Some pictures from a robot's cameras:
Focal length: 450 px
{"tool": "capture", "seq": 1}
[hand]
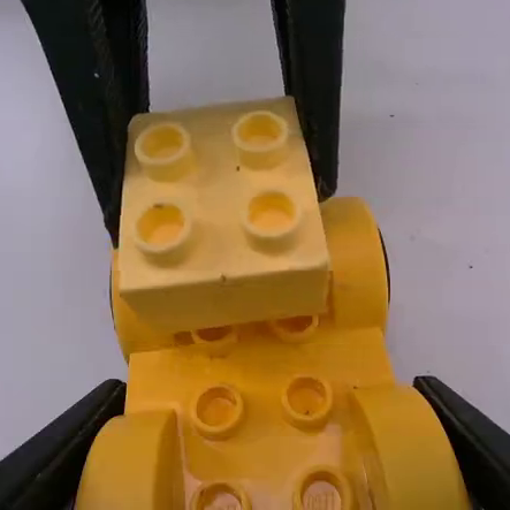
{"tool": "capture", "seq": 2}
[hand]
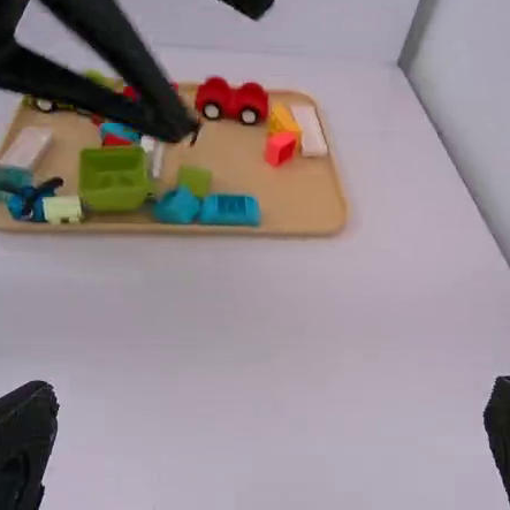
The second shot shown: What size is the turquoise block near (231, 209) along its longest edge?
0.060 meters.
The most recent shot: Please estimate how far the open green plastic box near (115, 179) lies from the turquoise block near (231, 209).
0.125 meters.
